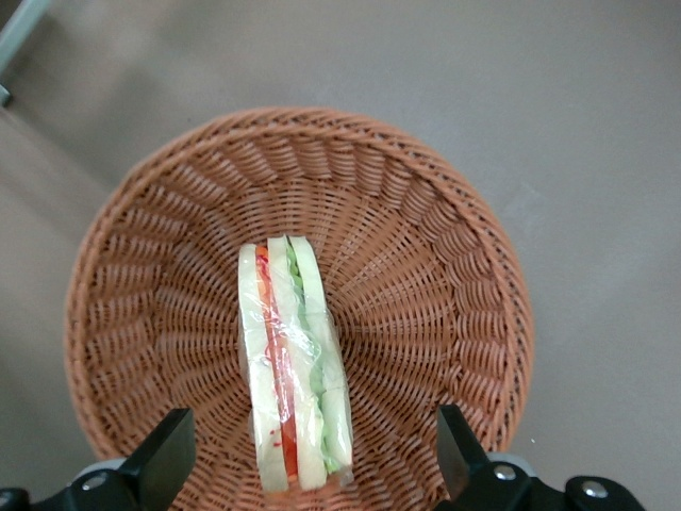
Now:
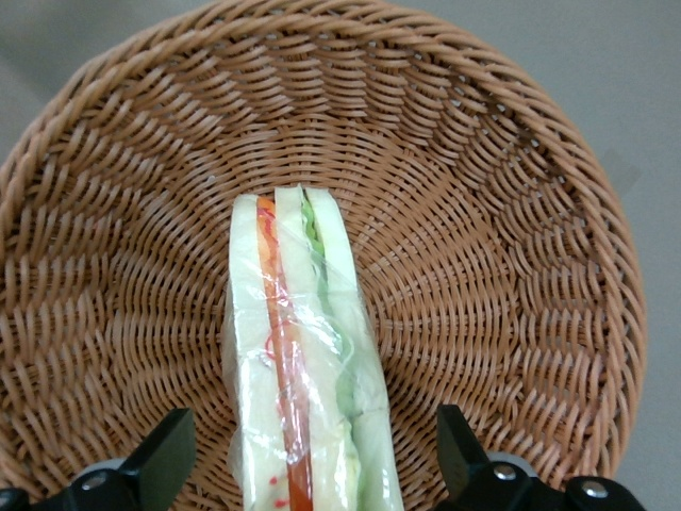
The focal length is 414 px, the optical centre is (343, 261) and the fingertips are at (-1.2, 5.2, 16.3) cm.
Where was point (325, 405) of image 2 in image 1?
[302, 387]
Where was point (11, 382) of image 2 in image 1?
[98, 385]
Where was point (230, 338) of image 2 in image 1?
[242, 348]
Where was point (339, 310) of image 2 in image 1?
[313, 325]
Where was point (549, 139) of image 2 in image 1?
[454, 197]
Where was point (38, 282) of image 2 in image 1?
[110, 315]
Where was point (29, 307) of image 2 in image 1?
[105, 333]
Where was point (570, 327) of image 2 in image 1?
[486, 324]
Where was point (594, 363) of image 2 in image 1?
[501, 349]
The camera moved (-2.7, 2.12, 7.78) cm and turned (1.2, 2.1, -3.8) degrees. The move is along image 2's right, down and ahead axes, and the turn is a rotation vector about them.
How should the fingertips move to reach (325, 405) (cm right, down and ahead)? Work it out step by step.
Same point in image 1: (302, 387)
Lens distortion: small
Corrected for the turn = (302, 387) rotated by (-1.2, -2.1, 3.8) degrees = (278, 394)
Parallax in x = 278 - 325 = -47 px
Pixels from centre = 278 - 343 = -65 px
Depth = (focal length · move right - pixels from centre · move ahead) / parallax = (414 · (-2.7) - (-65) · 7.78) / (-47) = (-1117.8 - (-505.7)) / (-47) = -612.1 / (-47) = 13.0 cm
Right of the camera = (x - centre x) · depth / focal length = (325 - 343) · 13.0 / 414 = -0.6 cm
Down from the camera = (y - centre y) · depth / focal length = (405 - 261) · 13.0 / 414 = 4.5 cm
From the fingertips = (right, down, depth) - fingertips = (-0.6, 4.5, 13.0) - (-1.2, 5.2, 16.3) = (0.6, -0.7, -3.3) cm
Would the fingertips close on that exact spot? maybe
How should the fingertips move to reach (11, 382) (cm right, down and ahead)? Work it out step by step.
Same point in image 1: (98, 385)
Lens distortion: small
Corrected for the turn = (98, 385) rotated by (-1.2, -2.1, 3.8) degrees = (67, 380)
Parallax in x = 67 - 11 = 56 px
Pixels from centre = 67 - 343 = -276 px
Depth = (focal length · move right - pixels from centre · move ahead) / parallax = (414 · (-2.7) - (-276) · 7.78) / 56 = (-1117.8 - (-2147.28)) / 56 = 1029.48 / 56 = 18.4 cm
Right of the camera = (x - centre x) · depth / focal length = (11 - 343) · 18.4 / 414 = -14.8 cm
Down from the camera = (y - centre y) · depth / focal length = (382 - 261) · 18.4 / 414 = 5.4 cm
From the fingertips = (right, down, depth) - fingertips = (-14.8, 5.4, 18.4) - (-1.2, 5.2, 16.3) = (-13.6, 0.2, 2.1) cm
Would the fingertips close on that exact spot? no
